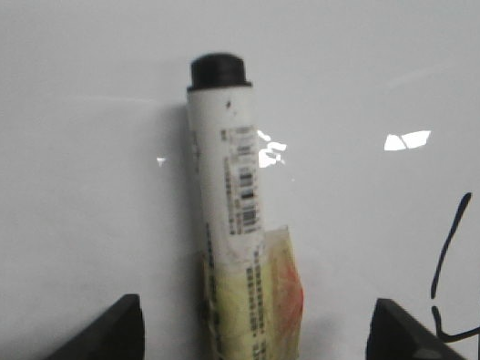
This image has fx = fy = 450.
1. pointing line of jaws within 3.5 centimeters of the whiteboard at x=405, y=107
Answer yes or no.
No
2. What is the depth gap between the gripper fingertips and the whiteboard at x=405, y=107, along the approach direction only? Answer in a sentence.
Counting only the direction the gripper points, the whiteboard at x=405, y=107 is ahead of the jaw tips by 4 centimeters.
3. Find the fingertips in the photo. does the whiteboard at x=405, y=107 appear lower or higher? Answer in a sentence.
In the photo, the whiteboard at x=405, y=107 appears higher than the fingertips.
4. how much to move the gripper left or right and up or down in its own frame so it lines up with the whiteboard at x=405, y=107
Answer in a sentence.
It's 5 centimeters to the right and 5 centimeters up in the gripper's frame.
